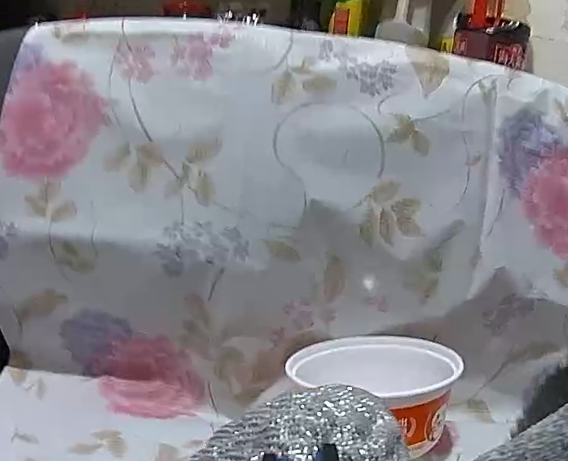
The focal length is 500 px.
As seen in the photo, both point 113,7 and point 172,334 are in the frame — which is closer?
point 172,334

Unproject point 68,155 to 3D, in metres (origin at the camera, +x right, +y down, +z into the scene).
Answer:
(-0.182, -0.072, 0.403)

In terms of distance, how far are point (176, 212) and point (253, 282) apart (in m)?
0.087

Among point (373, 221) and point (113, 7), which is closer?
point (373, 221)

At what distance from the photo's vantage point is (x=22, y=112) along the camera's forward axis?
0.402m

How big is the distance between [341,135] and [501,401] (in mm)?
333

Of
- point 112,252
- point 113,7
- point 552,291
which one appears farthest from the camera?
point 113,7

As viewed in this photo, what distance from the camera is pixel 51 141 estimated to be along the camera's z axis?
0.403m

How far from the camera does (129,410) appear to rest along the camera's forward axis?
0.423 metres

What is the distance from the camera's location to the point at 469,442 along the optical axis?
41.6cm

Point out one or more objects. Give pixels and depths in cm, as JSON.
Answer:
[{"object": "orange-and-white paper bowl", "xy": [378, 373], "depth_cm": 42.3}, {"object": "floral cloth", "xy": [216, 222], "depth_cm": 40.6}]

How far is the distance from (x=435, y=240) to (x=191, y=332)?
230 mm

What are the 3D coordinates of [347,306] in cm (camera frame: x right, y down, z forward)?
(5.7, 6.7, 44.1)

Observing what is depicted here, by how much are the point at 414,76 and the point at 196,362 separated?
0.328 meters

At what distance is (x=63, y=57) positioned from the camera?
41.1 cm

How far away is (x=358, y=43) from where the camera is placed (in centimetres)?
44.6

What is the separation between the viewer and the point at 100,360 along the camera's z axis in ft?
1.465

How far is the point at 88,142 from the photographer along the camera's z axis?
1.328ft
